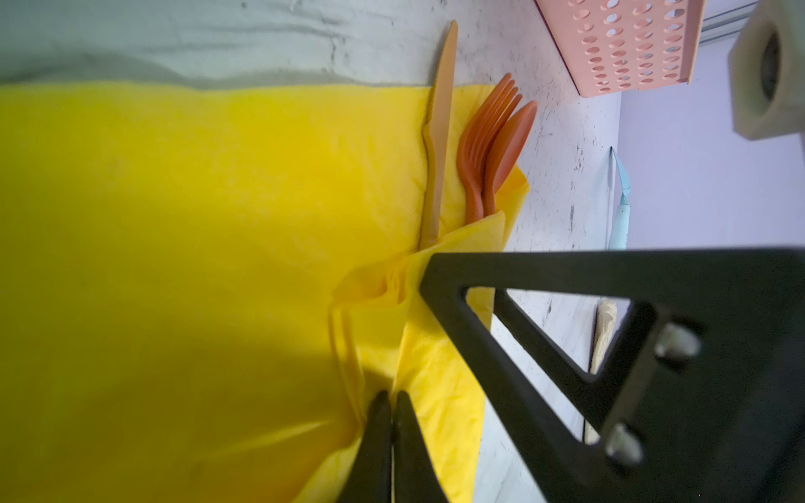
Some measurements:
Along the tool axis, the orange spoon @ column 510, row 142 sits beyond the tool tip by 0.08 meters.
With respect to the gripper tips, the lateral displacement of the tan knife is 0.02 meters right.
The orange spoon @ column 510, row 142 is positioned to the gripper's right.
The approach-axis offset between the TCP and the tan knife is 0.06 meters.
